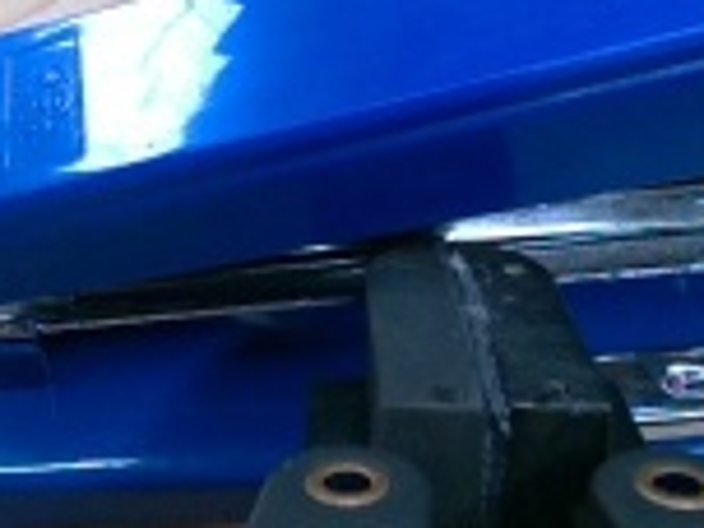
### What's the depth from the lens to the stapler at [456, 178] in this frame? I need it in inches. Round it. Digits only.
3

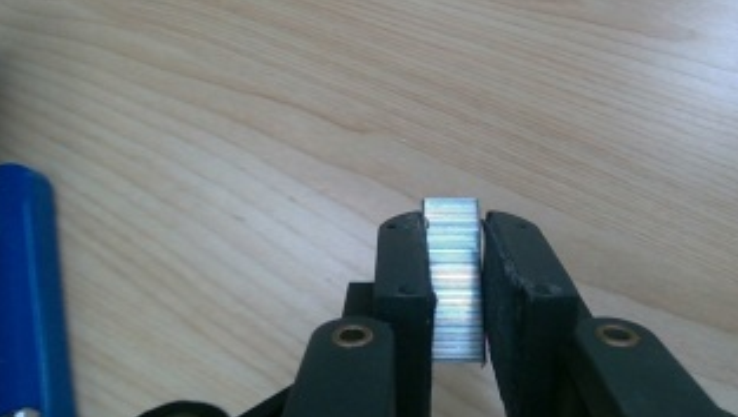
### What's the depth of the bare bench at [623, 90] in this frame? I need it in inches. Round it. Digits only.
7

